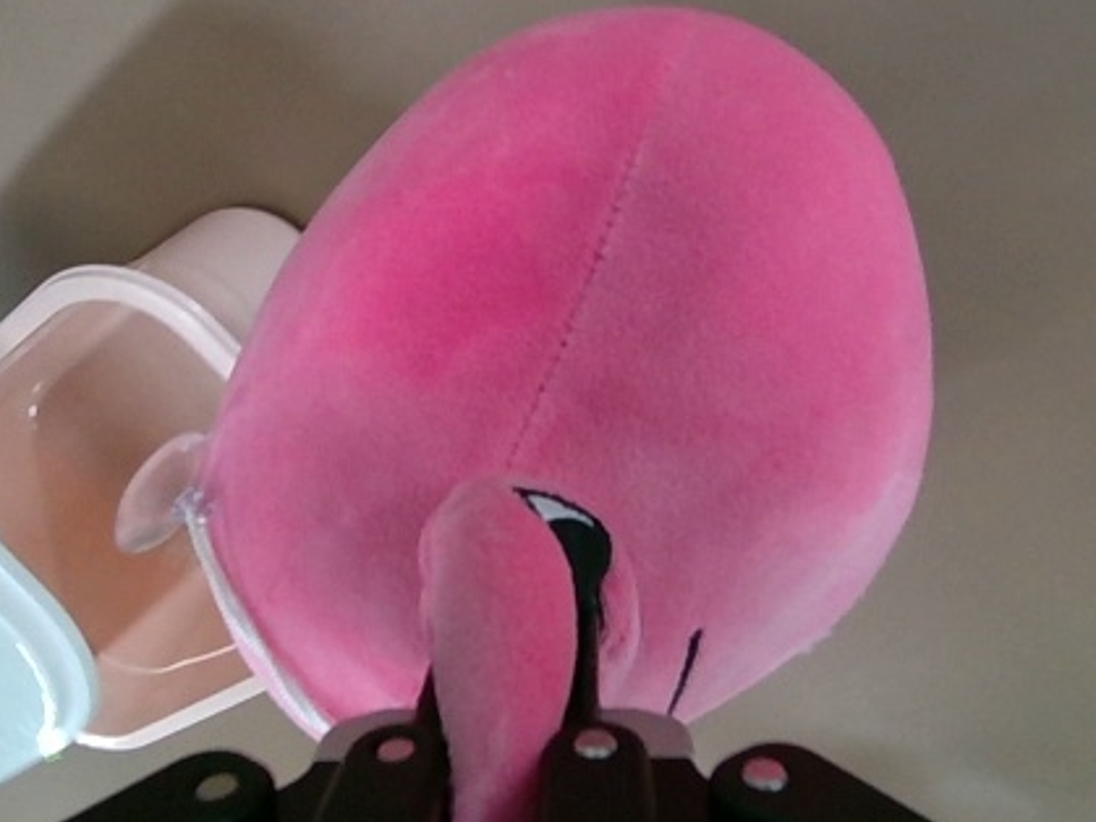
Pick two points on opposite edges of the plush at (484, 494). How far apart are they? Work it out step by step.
True size: about 14.3 cm
Endpoints: (273, 690), (874, 134)
Size in the image = sqrt((874 - 273)^2 + (690 - 134)^2) = 819 px
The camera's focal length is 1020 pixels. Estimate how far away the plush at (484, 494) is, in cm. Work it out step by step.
Distance = focal length * true size / size in the image = 1020 * 14.3 / 819 = 17.8 cm
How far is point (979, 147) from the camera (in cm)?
47.8
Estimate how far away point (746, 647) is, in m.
0.16
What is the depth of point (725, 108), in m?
0.18
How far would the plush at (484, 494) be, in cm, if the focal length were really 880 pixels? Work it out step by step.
Distance = focal length * true size / size in the image = 880 * 14.3 / 819 = 15.4 cm
